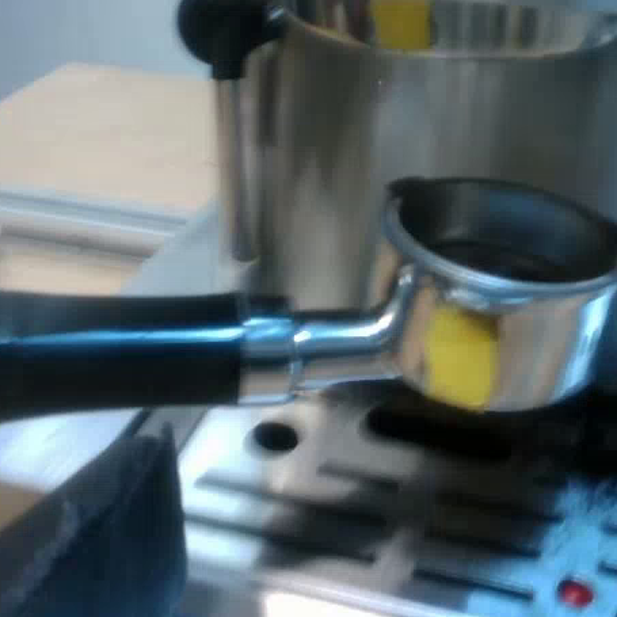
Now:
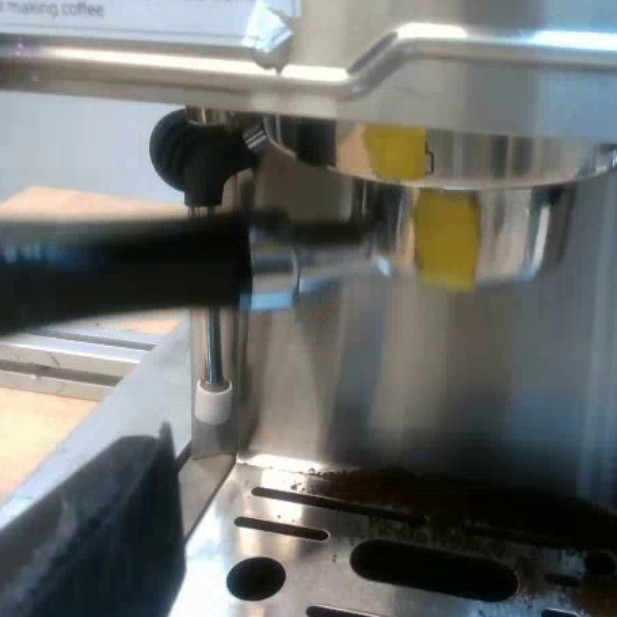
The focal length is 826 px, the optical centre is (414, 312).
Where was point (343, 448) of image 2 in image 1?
hidden
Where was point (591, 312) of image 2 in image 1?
[601, 197]
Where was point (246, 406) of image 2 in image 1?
[269, 278]
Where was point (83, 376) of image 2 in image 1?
[119, 247]
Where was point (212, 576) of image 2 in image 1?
[235, 430]
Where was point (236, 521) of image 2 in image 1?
hidden
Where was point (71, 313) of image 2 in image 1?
moved
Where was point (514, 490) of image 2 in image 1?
hidden
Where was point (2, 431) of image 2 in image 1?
hidden
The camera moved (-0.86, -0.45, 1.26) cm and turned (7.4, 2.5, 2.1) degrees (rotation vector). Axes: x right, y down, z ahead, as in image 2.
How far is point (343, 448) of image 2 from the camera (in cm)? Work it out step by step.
In image 1: hidden, so can't triangulate
Depth by eye ≈ 31.9 cm
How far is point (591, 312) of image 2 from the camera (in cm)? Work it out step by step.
In image 1: (601, 197)
Lens distortion: small
Without the rotation = (601, 197) rotated by (-7.4, -2.5, -2.1) degrees = (559, 299)
Parallax in x = 559 - 591 = -32 px
Pixels from centre = 559 - 414 = 145 px
Depth = (focal length · move right - pixels from centre · move ahead) / parallax = (826 · (-0.86) - 145 · 1.26) / (-32) = (-710.36 - 182.7) / (-32) = -893.06 / (-32) = 27.9 cm
